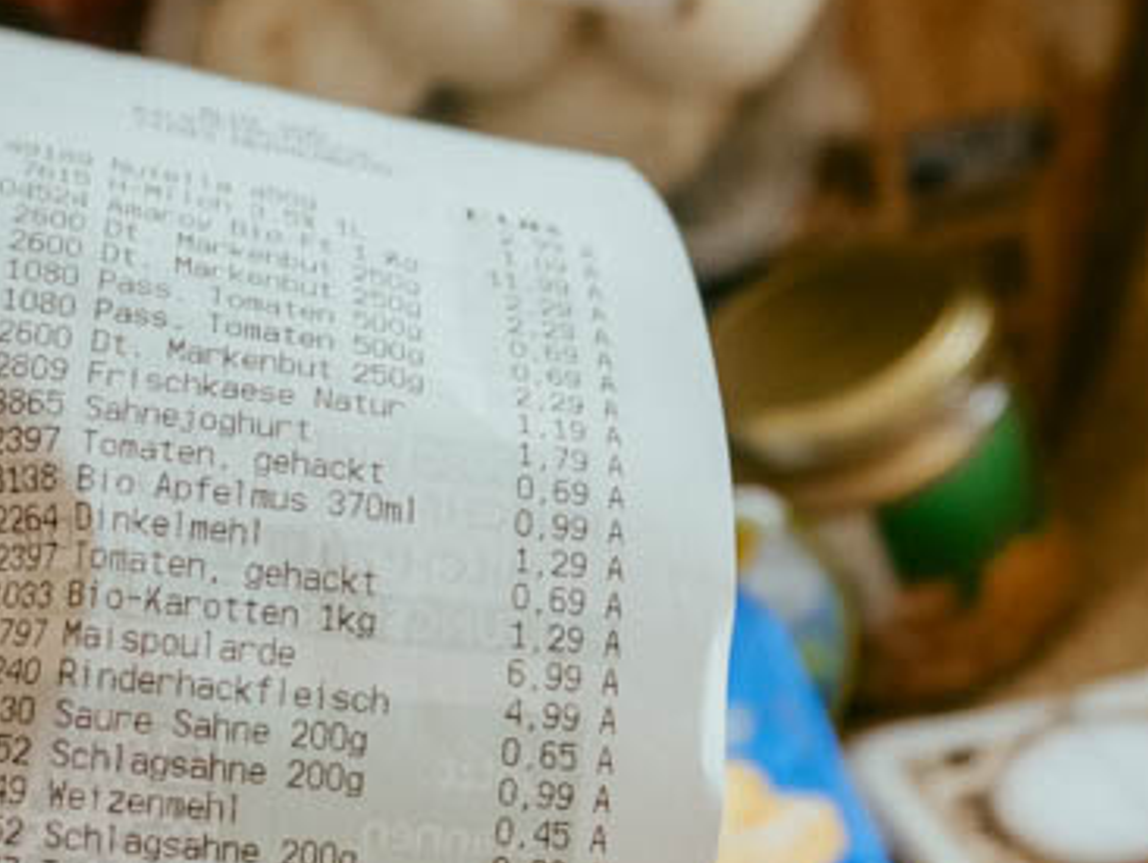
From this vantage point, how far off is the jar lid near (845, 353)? The jar lid near (845, 353) sits about 466 millimetres away.
